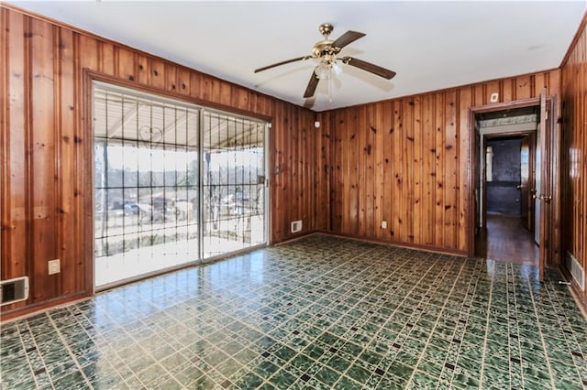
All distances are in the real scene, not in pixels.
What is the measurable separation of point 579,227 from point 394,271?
1.87 meters

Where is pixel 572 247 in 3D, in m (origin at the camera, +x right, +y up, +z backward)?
(3.07, -0.58, -3.02)

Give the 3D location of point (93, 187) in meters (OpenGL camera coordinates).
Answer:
(-2.08, 0.08, -2.86)

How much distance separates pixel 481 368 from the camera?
5.65ft

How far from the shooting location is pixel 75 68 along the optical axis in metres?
2.71

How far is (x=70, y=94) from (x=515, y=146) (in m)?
11.6

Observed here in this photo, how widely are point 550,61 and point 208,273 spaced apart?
500 cm

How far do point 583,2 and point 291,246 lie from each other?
4364mm

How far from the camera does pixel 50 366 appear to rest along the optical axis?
1.75 metres

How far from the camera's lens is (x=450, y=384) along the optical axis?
159 centimetres

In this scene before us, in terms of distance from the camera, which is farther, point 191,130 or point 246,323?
point 191,130

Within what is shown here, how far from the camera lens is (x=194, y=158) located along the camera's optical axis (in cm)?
379

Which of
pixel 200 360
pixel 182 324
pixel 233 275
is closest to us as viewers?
pixel 200 360

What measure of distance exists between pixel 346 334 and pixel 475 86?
13.5 ft

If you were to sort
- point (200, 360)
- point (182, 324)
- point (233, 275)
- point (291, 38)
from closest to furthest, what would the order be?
point (200, 360), point (182, 324), point (291, 38), point (233, 275)

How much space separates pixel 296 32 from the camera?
2711 millimetres

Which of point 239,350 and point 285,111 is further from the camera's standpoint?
point 285,111

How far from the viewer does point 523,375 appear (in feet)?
5.45

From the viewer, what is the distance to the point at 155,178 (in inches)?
137

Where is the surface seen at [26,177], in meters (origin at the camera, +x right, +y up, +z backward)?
(-2.36, 0.16, -2.43)

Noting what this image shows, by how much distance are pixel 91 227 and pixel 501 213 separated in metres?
11.3

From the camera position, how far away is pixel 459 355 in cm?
185
